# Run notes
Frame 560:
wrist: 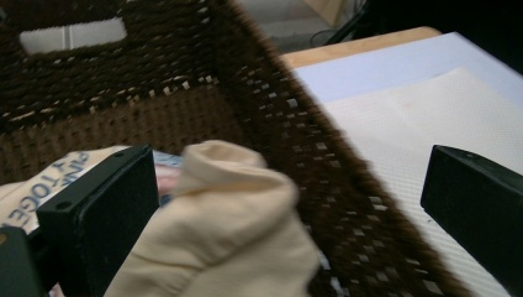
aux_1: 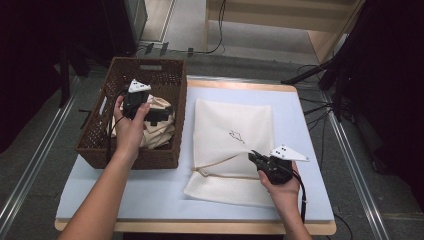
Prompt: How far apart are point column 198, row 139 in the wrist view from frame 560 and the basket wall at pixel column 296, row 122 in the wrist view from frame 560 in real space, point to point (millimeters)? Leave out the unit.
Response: 130

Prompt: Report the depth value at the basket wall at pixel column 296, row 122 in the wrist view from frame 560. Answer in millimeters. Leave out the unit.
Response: 199

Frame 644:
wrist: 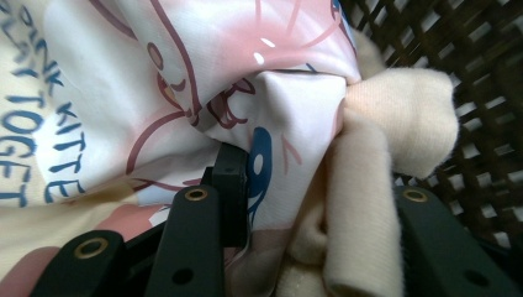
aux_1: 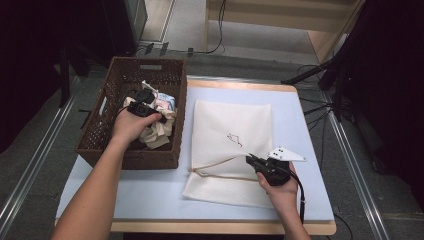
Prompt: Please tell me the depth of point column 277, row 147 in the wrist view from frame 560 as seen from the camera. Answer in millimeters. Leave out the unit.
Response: 241

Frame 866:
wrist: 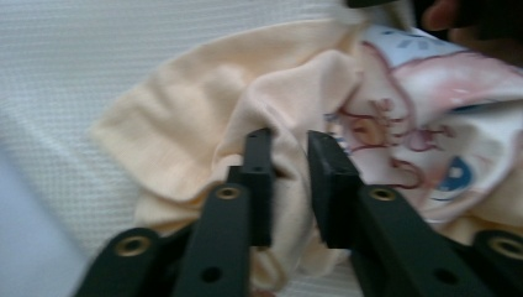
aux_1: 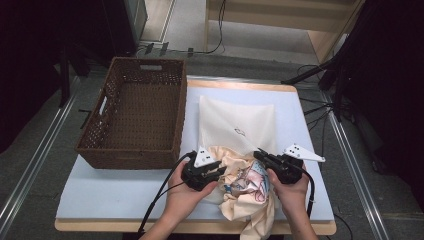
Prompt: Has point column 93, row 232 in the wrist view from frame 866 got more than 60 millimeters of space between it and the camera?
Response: Yes

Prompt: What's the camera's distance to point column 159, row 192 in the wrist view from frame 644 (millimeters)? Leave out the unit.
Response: 140

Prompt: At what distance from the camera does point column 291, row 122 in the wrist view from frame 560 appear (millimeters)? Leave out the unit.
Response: 206

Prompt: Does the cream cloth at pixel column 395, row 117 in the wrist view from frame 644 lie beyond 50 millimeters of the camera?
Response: Yes

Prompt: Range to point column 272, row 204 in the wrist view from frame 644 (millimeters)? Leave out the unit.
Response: 82

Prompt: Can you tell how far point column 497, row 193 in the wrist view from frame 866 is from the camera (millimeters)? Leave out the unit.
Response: 99

